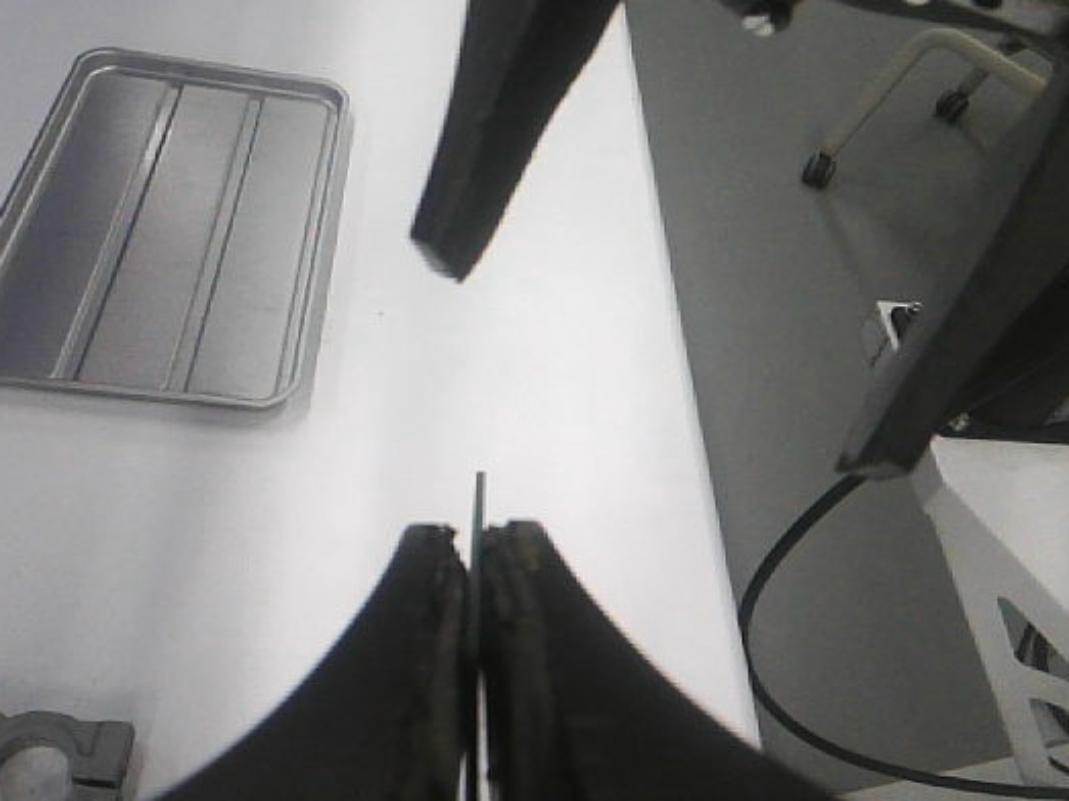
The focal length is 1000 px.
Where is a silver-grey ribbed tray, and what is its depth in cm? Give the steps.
Position in the image: (154, 260)
Edges: (6, 208), (327, 258)
Size in the image = √((327 − 6)² + (258 − 208)²) = 325 px
True size ≈ 14.9 cm
Distance from the camera = focal length × true size / size in the image = 1000 × 14.9 / 325 = 45.8 cm
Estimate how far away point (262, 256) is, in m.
0.483
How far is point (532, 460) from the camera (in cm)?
43.1
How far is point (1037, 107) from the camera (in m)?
0.151
